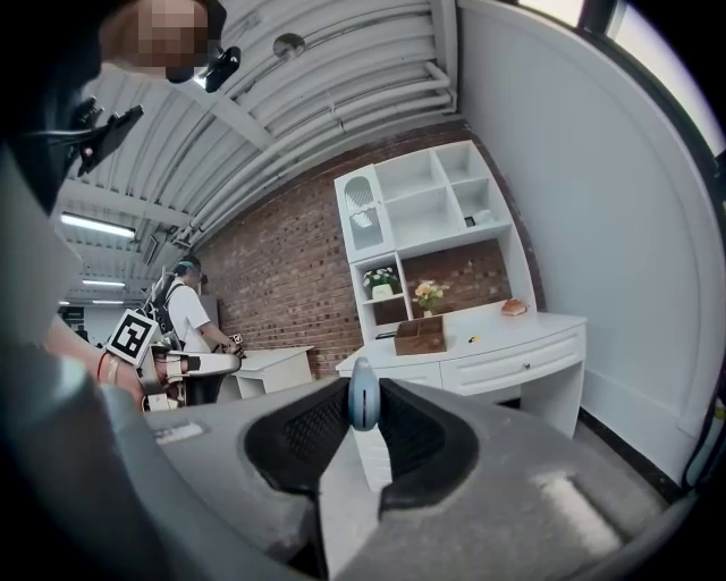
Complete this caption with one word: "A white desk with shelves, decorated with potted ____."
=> Flowers
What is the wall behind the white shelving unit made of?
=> The wall behind it is made of brick.
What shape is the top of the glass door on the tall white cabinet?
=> The top of the glass door is arched.
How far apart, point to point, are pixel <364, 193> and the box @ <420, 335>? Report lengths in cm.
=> 93.2
